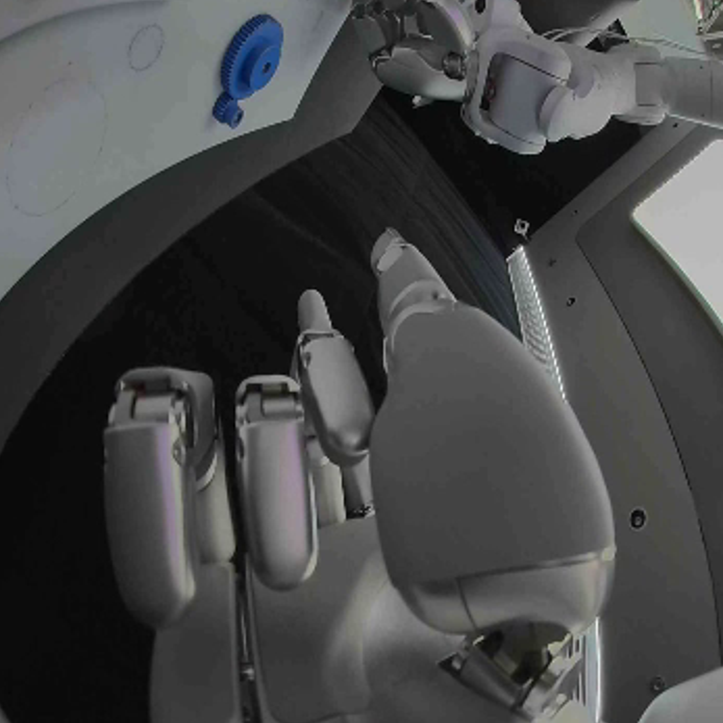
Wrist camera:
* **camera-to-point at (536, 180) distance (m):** 2.4
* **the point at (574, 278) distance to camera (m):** 2.0
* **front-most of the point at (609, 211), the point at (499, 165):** point at (609, 211)
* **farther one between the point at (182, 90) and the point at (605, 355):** point at (605, 355)
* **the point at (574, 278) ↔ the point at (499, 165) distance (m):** 1.3
